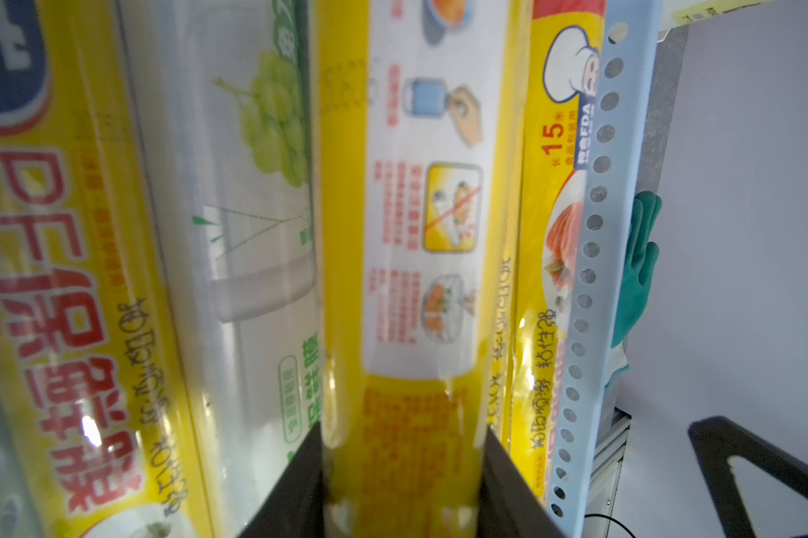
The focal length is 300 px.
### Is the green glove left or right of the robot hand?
Right

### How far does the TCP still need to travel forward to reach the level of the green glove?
~252 millimeters

